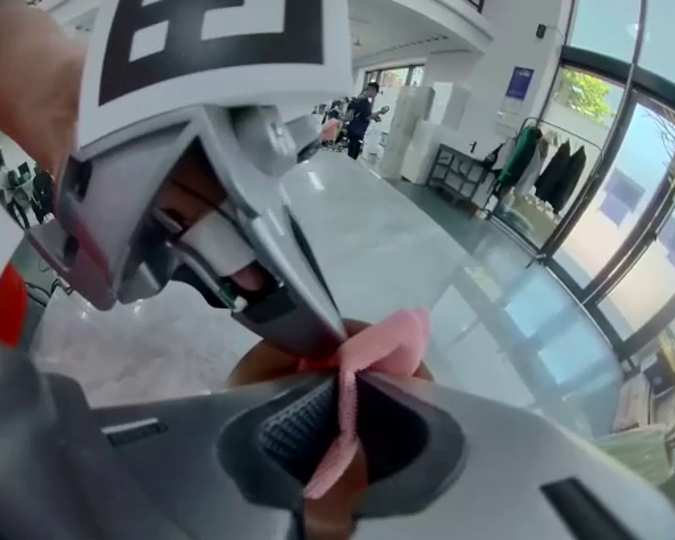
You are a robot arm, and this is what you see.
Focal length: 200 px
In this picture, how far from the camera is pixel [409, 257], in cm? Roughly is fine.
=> 30
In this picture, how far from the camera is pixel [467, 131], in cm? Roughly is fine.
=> 224
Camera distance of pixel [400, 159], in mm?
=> 3283
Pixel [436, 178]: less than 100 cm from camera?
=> No.
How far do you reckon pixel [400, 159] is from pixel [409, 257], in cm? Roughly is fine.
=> 375
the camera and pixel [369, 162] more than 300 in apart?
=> No.
